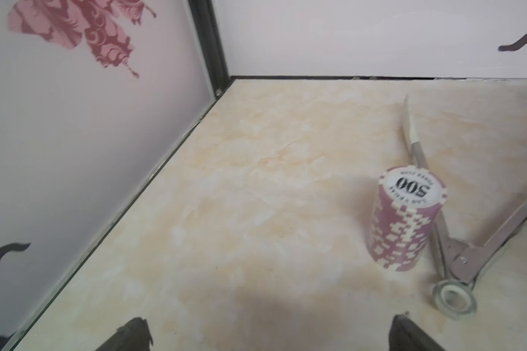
The longest visible dimension of the small patterned cylinder @ (x=412, y=192) is 7.5 cm.
In this image, the depth of the small patterned cylinder @ (x=412, y=192) is roughly 16.4 cm.
